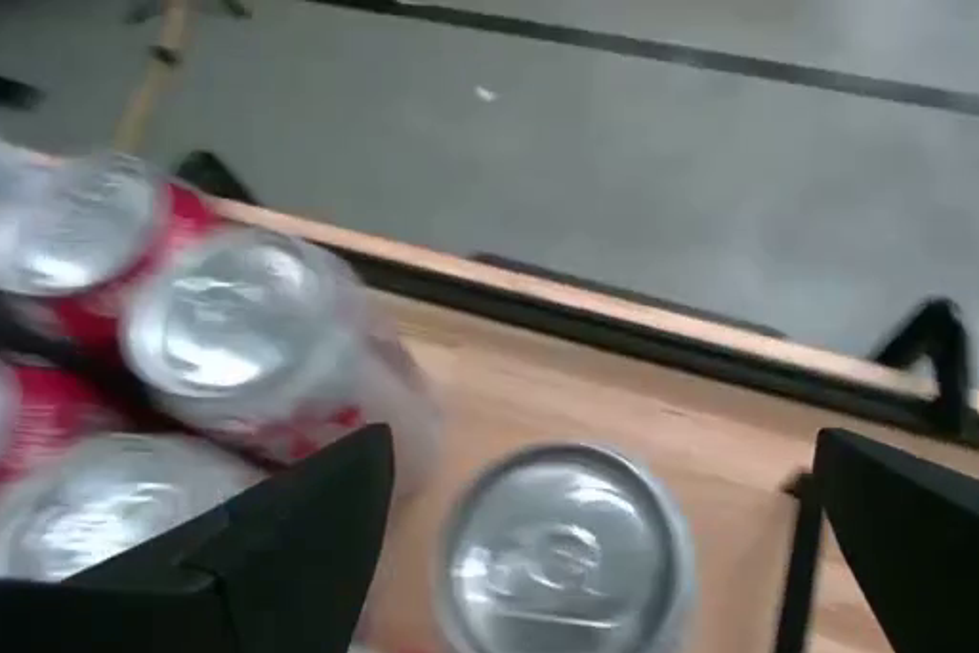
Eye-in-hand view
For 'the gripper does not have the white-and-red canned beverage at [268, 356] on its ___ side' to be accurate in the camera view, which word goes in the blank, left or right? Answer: Right.
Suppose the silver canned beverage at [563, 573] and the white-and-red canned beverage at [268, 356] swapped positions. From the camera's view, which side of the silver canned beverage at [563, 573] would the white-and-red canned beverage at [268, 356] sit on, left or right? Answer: Right.
